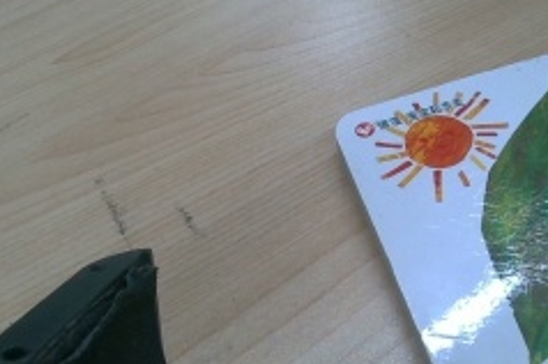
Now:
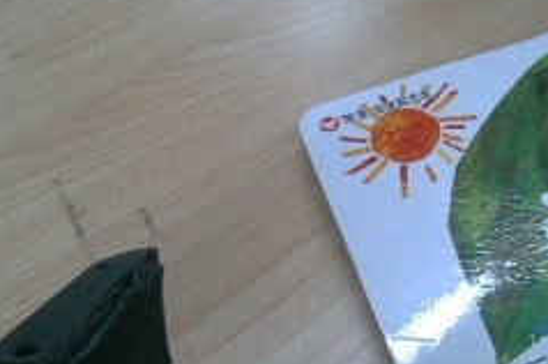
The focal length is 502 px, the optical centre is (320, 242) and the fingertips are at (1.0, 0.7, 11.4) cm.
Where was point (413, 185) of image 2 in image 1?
[446, 190]
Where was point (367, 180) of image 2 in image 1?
[401, 185]
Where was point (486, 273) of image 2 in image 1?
[519, 275]
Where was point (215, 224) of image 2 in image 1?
[253, 224]
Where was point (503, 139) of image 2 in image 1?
[534, 147]
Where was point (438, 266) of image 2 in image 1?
[471, 267]
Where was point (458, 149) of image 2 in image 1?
[490, 156]
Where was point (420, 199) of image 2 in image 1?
[453, 203]
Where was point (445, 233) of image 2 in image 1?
[478, 236]
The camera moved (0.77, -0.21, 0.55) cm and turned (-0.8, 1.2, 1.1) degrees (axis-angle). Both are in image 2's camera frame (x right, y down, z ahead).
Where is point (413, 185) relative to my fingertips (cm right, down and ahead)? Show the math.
Match in image 1: (446, 190)
Lens distortion: small
Without the rotation = (446, 190) rotated by (0.8, -1.2, -1.1) degrees = (434, 181)
Parallax in x = 434 - 413 = 21 px
Pixels from centre = 434 - 320 = 114 px
Depth = (focal length · move right - pixels from centre · move ahead) / parallax = (502 · 0.77 - 114 · 0.55) / 21 = (386.54 - 62.7) / 21 = 323.84 / 21 = 15.4 cm
Right of the camera = (x - centre x) · depth / focal length = (413 - 320) · 15.4 / 502 = 2.9 cm
Down from the camera = (y - centre y) · depth / focal length = (185 - 242) · 15.4 / 502 = -1.7 cm
Offset = (right, down, depth) - fingertips = (2.9, -1.7, 15.4) - (1.0, 0.7, 11.4) = (1.9, -2.4, 4.0) cm
Between the fingers? no
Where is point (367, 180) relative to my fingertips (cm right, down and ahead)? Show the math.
Match in image 1: (401, 185)
Lens distortion: small
Without the rotation = (401, 185) rotated by (0.8, -1.2, -1.1) degrees = (389, 177)
Parallax in x = 389 - 367 = 22 px
Pixels from centre = 389 - 320 = 69 px
Depth = (focal length · move right - pixels from centre · move ahead) / parallax = (502 · 0.77 - 69 · 0.55) / 22 = (386.54 - 37.95) / 22 = 348.59 / 22 = 15.8 cm
Right of the camera = (x - centre x) · depth / focal length = (367 - 320) · 15.8 / 502 = 1.5 cm
Down from the camera = (y - centre y) · depth / focal length = (180 - 242) · 15.8 / 502 = -2.0 cm
Offset = (right, down, depth) - fingertips = (1.5, -2.0, 15.8) - (1.0, 0.7, 11.4) = (0.5, -2.7, 4.4) cm
Between the fingers? no
